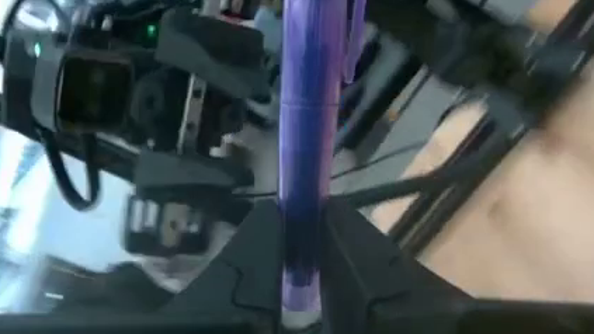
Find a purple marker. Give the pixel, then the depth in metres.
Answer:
(308, 96), 0.091 metres

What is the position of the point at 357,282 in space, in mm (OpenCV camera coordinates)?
(9, 17, 71)

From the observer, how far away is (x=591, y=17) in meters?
0.604

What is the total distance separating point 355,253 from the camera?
0.078m

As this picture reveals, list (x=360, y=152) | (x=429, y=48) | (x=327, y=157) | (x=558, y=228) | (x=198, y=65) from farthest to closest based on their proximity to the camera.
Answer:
(x=360, y=152)
(x=429, y=48)
(x=558, y=228)
(x=198, y=65)
(x=327, y=157)

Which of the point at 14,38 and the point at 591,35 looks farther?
the point at 591,35

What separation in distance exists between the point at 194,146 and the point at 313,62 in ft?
0.601

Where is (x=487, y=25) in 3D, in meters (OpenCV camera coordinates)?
(0.243, -0.181, 0.598)

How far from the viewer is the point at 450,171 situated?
2.264ft

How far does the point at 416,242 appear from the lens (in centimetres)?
74.2

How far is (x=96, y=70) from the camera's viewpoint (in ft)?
0.793

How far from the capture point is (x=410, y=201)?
79.9cm

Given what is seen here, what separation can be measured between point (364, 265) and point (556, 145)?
1.978ft

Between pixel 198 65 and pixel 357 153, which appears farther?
pixel 357 153

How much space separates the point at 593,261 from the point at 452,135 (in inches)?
13.07

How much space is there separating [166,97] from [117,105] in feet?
0.098

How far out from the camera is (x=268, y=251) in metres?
0.076

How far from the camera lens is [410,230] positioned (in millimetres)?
765
